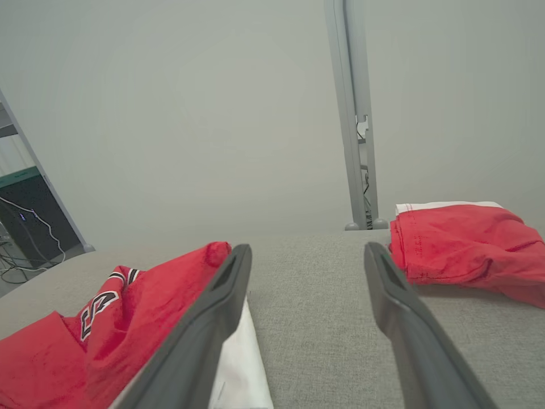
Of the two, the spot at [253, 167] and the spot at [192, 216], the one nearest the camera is the spot at [253, 167].
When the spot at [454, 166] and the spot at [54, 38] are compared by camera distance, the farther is the spot at [54, 38].
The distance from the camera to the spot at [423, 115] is 578 millimetres.
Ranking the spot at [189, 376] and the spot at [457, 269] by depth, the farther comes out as the spot at [457, 269].
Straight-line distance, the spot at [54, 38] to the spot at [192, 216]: 565 millimetres.
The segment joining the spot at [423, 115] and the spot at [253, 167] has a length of 417 millimetres.
